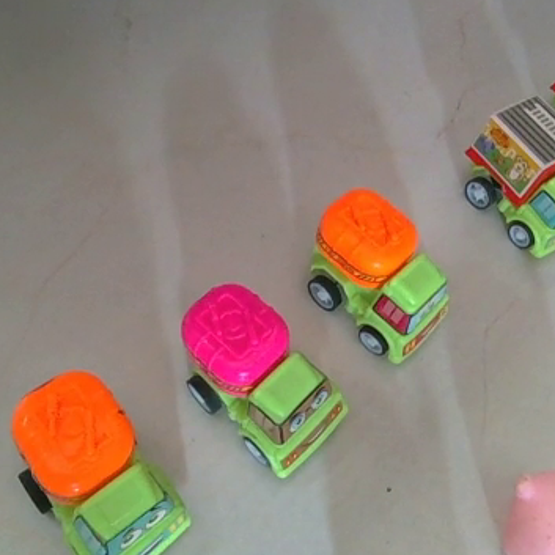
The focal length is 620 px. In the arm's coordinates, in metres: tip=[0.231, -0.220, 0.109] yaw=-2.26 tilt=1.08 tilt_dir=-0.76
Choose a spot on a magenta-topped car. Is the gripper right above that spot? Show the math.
Magenta-topped car: at (260, 374)
Going straight down, the gripper lands at: (244, 549)
Error right in the picture: about 0.001 m
Error up in the picture: about 0.038 m
Picture right, in the arm's axes = (cos(yaw), sin(yaw)) = (cos(-2.26), sin(-2.26)) = (-0.636, -0.772)
Picture up, in the arm's axes = (-sin(yaw), cos(yaw)) = (0.772, -0.636)
Move = error right * picture right + error up * picture up = 0.001 * (-0.636, -0.772) + 0.038 * (0.772, -0.636) = (0.029, -0.025) m
New position = tip + move = (0.231, -0.220) + (0.029, -0.025) = (0.260, -0.245) m
Length of the move = sqrt(0.029^2 + (-0.025)^2) = 0.038 m
Lined up (within 0.02 m)? 0.038 >= 0.02, so no
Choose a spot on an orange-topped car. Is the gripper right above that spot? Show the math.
Orange-topped car: at (96, 475)
Going straight down, the gripper lands at: (244, 549)
Error right in the picture: about -0.038 m
Error up in the picture: about 0.011 m
Picture right, in the arm's axes = (cos(yaw), sin(yaw)) = (cos(-2.26), sin(-2.26)) = (-0.636, -0.772)
Picture up, in the arm's axes = (-sin(yaw), cos(yaw)) = (0.772, -0.636)
Move = error right * picture right + error up * picture up = -0.038 * (-0.636, -0.772) + 0.011 * (0.772, -0.636) = (0.033, 0.022) m
New position = tip + move = (0.231, -0.220) + (0.033, 0.022) = (0.264, -0.198) m
Length of the move = sqrt(0.033^2 + 0.022^2) = 0.040 m
Lined up (within 0.02 m)? 0.040 >= 0.02, so no
